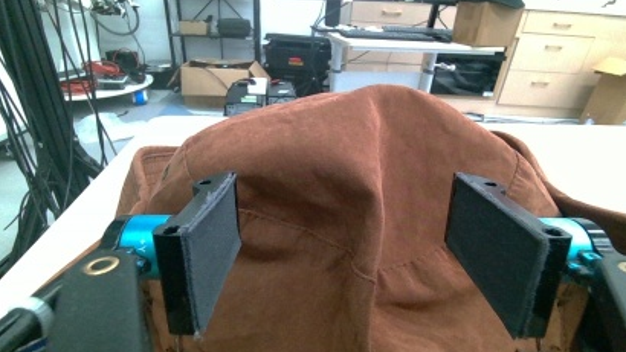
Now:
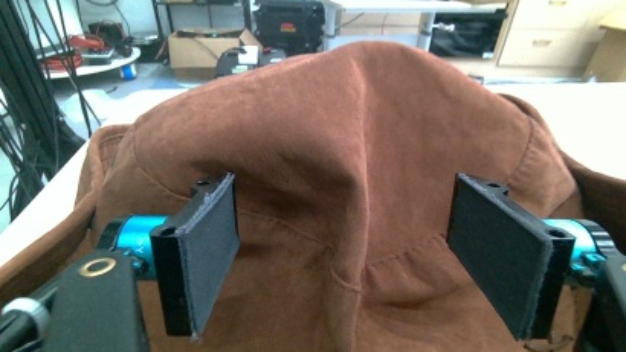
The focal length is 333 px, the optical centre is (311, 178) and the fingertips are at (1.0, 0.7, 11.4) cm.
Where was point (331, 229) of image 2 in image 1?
[351, 236]
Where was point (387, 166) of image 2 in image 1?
[396, 188]
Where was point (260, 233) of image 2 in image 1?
[288, 240]
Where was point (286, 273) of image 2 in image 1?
[309, 275]
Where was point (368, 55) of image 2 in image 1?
[383, 96]
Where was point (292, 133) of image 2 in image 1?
[324, 155]
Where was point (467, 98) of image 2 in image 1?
[464, 134]
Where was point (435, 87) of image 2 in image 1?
[437, 124]
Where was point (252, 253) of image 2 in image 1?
[280, 258]
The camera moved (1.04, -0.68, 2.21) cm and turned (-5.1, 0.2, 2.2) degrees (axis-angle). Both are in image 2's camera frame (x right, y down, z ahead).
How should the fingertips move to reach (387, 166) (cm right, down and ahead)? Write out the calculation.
In image 1: (396, 188)
Lens distortion: small
Corrected for the turn = (396, 188) rotated by (5.1, -0.2, -2.2) degrees = (395, 155)
Disparity in y = 155 − 166 = -11 px
Pixels from centre = 155 − 178 = -23 px
Depth = (focal length × move down − pixels from centre × move ahead) ÷ disparity = (333 × (-0.68) − (-23) × 2.21) ÷ (-11) = (-226.44 − (-50.83)) ÷ (-11) = -175.61 ÷ (-11) = 16.0 cm
Right of the camera = (x − centre x) × depth ÷ focal length = (387 − 311) × 16.0 ÷ 333 = 3.7 cm
Down from the camera = (y − centre y) × depth ÷ focal length = (166 − 178) × 16.0 ÷ 333 = -0.6 cm
Offset = (right, down, depth) − fingertips = (3.7, -0.6, 16.0) − (1.0, 0.7, 11.4) = (2.7, -1.3, 4.6) cm
Between the fingers? no
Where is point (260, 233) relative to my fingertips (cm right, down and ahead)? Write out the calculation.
In image 1: (288, 240)
Lens distortion: small
Corrected for the turn = (288, 240) rotated by (5.1, -0.2, -2.2) degrees = (289, 211)
Disparity in x = 289 − 260 = 29 px
Pixels from centre = 289 − 311 = -22 px
Depth = (focal length × move right − pixels from centre × move ahead) ÷ disparity = (333 × 1.04 − (-22) × 2.21) ÷ 29 = (346.32 − (-48.62)) ÷ 29 = 394.94 ÷ 29 = 13.6 cm
Right of the camera = (x − centre x) × depth ÷ focal length = (260 − 311) × 13.6 ÷ 333 = -2.1 cm
Down from the camera = (y − centre y) × depth ÷ focal length = (233 − 178) × 13.6 ÷ 333 = 2.2 cm
Offset = (right, down, depth) − fingertips = (-2.1, 2.2, 13.6) − (1.0, 0.7, 11.4) = (-3.1, 1.5, 2.2) cm
Between the fingers? no
